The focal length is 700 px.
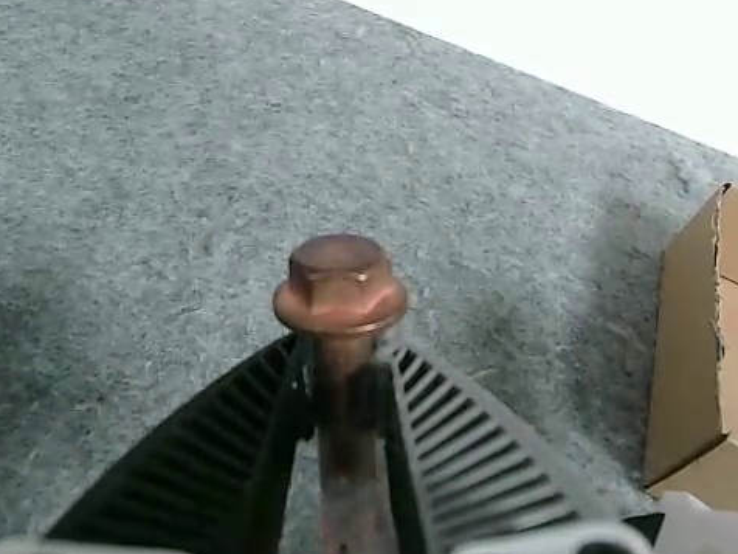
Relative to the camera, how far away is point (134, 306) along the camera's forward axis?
0.857 feet

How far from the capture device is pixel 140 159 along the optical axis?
1.004ft

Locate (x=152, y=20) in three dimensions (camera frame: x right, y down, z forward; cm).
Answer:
(-11.6, -13.7, 36.8)

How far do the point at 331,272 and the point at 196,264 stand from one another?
19.1 centimetres

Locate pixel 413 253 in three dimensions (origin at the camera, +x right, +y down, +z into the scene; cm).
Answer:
(2.0, -1.1, 31.9)

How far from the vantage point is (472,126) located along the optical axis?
0.394 meters

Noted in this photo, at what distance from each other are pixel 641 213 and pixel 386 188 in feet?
0.495

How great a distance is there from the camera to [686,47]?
0.412 metres

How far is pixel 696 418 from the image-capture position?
0.261 m

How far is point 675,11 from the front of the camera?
15.69 inches

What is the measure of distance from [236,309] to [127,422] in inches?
2.33

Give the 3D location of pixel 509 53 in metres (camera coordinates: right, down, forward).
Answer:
(0.089, -0.142, 0.439)

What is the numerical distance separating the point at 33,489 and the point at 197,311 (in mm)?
82

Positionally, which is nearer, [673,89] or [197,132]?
[197,132]

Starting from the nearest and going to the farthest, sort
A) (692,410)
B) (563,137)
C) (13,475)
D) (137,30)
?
(13,475) → (692,410) → (137,30) → (563,137)

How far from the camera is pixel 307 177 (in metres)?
0.330

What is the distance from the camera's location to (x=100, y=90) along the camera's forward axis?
1.065 feet

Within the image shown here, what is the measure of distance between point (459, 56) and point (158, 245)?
24.5 centimetres

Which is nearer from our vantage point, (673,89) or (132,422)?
(132,422)

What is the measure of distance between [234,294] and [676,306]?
20.1cm

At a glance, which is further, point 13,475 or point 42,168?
point 42,168

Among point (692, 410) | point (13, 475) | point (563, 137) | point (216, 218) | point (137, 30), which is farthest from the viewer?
point (563, 137)

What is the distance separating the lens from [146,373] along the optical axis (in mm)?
247
